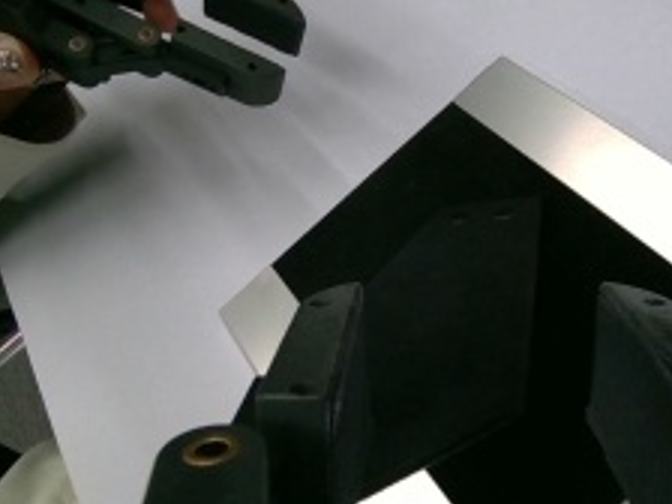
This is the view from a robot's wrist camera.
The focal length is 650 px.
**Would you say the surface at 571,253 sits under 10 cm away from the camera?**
No.

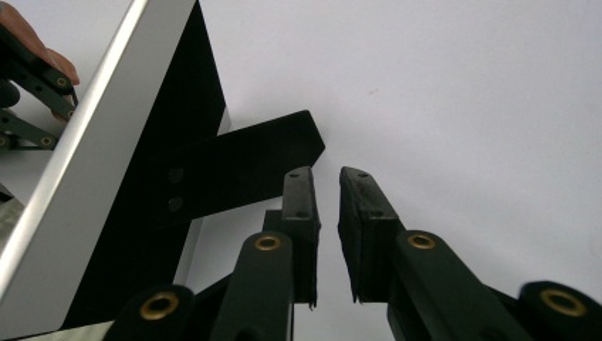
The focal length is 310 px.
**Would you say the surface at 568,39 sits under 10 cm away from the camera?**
No.

